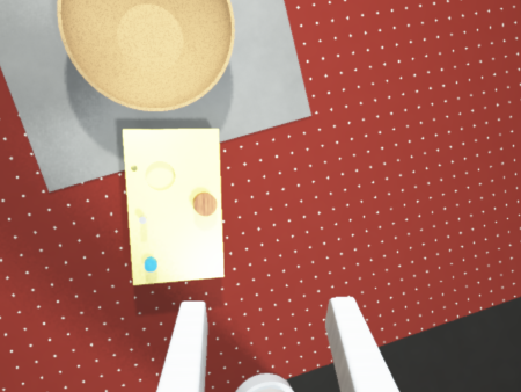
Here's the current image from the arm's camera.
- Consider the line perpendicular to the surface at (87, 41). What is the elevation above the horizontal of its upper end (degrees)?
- roughly 46°
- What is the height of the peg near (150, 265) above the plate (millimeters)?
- roughly 13 millimeters
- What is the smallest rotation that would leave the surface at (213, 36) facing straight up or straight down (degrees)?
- roughly 45°
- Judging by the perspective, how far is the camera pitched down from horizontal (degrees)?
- roughly 73°
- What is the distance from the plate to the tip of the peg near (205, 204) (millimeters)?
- roughly 15 millimeters
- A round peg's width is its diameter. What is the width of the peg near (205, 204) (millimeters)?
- roughly 25 millimeters
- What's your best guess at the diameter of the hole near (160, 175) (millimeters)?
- roughly 32 millimeters
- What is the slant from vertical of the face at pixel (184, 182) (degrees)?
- roughly 90°
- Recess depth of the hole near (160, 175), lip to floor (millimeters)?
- roughly 7 millimeters
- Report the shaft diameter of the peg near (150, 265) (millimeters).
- roughly 14 millimeters
